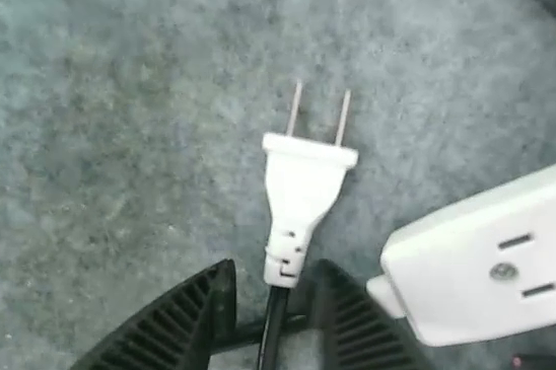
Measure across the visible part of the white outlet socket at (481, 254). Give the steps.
Real size ≈ 3.3 cm
Opposite edges: (468, 198), (502, 336)
Size in pixels = √((502 - 468)² + (336 - 198)²) = 142 px
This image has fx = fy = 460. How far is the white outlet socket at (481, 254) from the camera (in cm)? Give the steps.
Distance = focal length · real size / size in pixels = 460 · 3.3 / 142 = 10.7 cm
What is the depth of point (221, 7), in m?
0.123
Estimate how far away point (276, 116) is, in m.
0.125
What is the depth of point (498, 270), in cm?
10.3
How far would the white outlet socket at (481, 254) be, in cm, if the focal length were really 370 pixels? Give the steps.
Distance = focal length · real size / size in pixels = 370 · 3.3 / 142 = 8.6 cm
